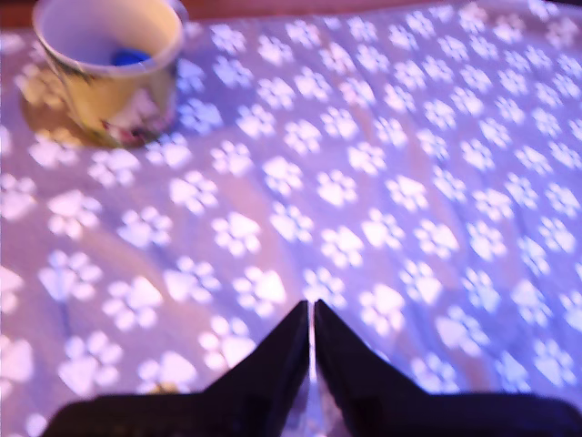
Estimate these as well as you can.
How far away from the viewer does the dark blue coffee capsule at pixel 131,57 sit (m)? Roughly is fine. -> Roughly 0.30 metres.
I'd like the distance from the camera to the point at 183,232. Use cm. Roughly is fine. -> Roughly 27 centimetres.
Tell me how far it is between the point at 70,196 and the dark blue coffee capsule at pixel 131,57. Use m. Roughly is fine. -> Roughly 0.11 metres.
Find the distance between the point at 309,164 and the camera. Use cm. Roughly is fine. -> Roughly 33 centimetres.
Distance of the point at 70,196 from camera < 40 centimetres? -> Yes.
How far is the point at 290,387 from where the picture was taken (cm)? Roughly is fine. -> Roughly 8 centimetres.
